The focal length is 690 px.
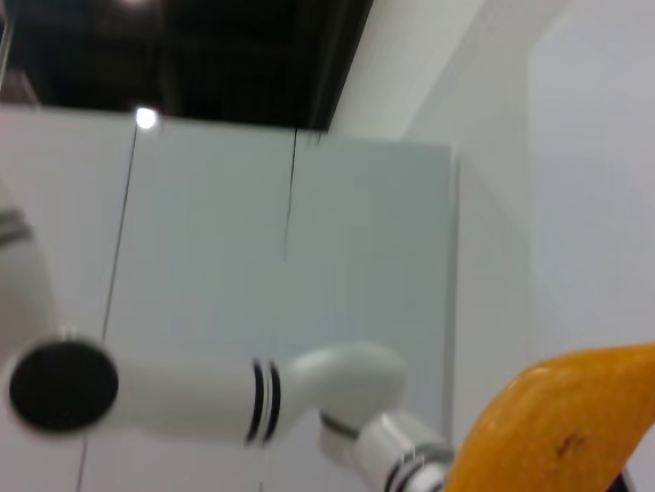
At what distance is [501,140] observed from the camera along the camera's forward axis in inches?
48.45

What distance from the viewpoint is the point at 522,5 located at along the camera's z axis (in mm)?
1207

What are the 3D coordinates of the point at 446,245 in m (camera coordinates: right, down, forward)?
(0.250, -0.001, 1.455)

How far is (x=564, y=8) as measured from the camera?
1038 mm

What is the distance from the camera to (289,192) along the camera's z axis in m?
1.486

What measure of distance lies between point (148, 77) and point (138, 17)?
1.378ft

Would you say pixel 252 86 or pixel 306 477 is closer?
pixel 306 477

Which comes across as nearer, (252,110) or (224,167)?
(224,167)

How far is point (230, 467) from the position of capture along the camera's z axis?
1.302m

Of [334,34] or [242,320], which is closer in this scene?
[242,320]

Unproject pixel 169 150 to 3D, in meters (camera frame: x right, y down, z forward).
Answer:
(-0.342, -0.207, 1.503)

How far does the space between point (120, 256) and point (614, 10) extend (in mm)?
1002

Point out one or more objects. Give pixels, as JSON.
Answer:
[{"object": "banana", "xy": [556, 438]}]

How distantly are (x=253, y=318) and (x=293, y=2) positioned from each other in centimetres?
302.6

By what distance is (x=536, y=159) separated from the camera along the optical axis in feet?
3.505

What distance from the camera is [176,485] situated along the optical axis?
1.288 metres

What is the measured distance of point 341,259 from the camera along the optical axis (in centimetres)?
144.3

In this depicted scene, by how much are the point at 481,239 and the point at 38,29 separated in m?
3.442
